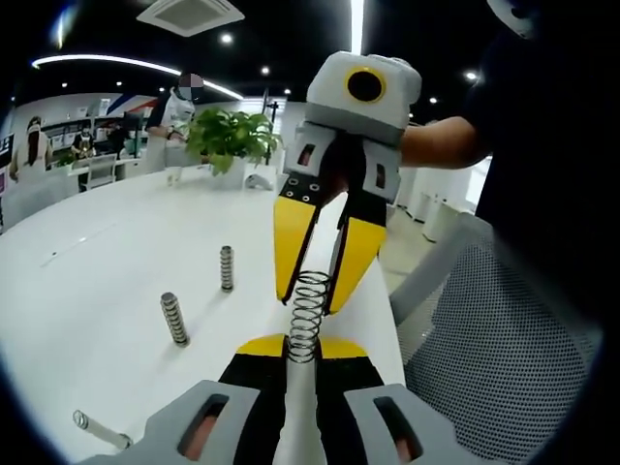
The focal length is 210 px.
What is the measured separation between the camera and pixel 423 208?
378.6 cm

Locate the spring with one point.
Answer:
[308, 314]

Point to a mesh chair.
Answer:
(504,339)

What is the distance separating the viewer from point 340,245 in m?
0.093

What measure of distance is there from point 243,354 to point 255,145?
0.742m

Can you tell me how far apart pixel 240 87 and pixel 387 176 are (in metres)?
5.403

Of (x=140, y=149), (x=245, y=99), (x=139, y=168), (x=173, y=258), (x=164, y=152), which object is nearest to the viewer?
(x=173, y=258)

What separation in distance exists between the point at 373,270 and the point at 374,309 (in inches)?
4.04

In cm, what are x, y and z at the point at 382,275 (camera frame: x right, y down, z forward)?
(12.6, 5.8, 31.9)

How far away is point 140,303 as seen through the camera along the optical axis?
0.554 feet

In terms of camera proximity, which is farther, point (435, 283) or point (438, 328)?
point (435, 283)

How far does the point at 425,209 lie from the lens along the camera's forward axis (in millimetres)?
3770

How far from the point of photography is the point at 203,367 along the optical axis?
13.1 centimetres

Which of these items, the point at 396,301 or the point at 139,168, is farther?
the point at 139,168

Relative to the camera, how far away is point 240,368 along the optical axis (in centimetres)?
6.6

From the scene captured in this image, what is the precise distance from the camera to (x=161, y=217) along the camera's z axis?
393mm

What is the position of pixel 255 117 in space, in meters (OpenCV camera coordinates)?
(-0.189, -0.460, 0.654)

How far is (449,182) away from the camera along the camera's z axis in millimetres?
3105

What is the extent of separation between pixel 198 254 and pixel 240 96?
5327 millimetres
